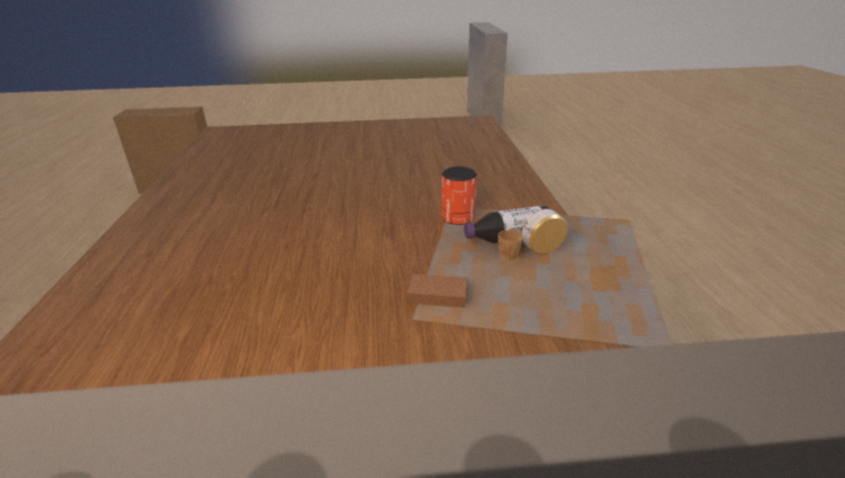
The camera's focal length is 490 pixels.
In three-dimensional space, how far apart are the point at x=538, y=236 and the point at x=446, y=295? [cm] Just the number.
23.3
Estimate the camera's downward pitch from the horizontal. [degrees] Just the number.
30
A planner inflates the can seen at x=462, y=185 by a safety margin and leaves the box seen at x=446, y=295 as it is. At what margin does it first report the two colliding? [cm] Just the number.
22.5
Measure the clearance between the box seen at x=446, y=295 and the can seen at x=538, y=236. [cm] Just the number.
15.6
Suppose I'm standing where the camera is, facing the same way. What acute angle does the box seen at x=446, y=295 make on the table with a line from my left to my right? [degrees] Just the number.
8
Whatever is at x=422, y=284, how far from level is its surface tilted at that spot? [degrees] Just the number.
0
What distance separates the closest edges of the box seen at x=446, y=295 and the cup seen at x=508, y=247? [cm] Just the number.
11.5
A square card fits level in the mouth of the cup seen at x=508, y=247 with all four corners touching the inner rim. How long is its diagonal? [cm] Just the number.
4.2
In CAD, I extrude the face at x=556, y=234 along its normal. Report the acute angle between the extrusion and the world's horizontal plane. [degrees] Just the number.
0
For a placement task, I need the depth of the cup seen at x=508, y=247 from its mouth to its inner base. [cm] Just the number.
4.1
